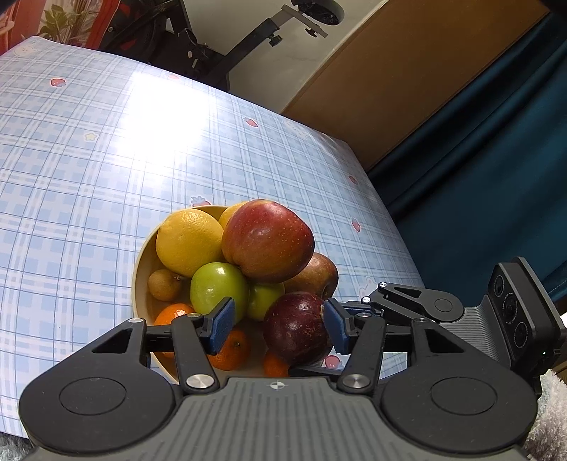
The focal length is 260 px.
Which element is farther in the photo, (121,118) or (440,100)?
(440,100)

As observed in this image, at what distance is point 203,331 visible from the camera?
9.8 cm

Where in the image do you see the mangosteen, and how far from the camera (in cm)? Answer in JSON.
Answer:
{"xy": [297, 328], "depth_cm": 17.4}

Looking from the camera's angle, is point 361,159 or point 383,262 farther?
point 361,159

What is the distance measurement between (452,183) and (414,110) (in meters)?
0.24

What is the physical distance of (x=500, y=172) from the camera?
17.74 inches

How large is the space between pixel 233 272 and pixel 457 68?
78.9 cm

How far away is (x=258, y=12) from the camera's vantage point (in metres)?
0.91

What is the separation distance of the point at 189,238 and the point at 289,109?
0.64 metres

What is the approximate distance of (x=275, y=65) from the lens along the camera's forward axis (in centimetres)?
112.9

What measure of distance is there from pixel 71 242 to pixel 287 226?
182 mm

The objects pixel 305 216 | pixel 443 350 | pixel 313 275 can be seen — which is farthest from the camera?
pixel 305 216

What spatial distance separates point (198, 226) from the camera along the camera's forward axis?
19.6 cm

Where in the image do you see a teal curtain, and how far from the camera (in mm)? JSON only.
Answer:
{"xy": [478, 159], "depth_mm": 503}

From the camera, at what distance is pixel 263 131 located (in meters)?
0.46

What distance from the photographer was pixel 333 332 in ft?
0.37

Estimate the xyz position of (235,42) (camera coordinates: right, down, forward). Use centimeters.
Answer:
(-21.1, -99.0, 104.4)

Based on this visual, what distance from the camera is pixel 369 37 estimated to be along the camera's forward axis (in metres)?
0.51

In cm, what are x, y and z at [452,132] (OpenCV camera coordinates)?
(50.2, -31.0, 59.4)

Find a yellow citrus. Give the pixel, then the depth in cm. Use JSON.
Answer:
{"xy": [190, 241], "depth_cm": 19.0}
